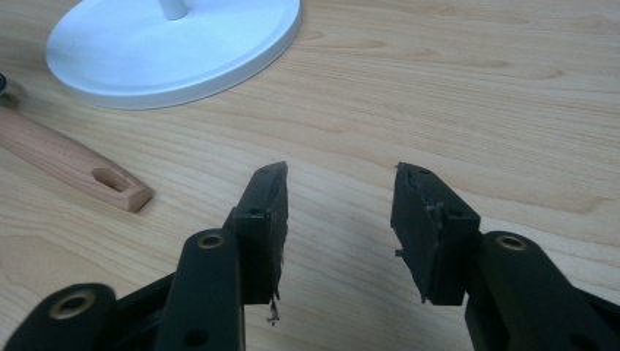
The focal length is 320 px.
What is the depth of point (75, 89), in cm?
22.2
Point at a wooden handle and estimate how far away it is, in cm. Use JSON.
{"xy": [54, 152], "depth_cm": 17.4}
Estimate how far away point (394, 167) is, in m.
0.174
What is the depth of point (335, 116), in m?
0.199
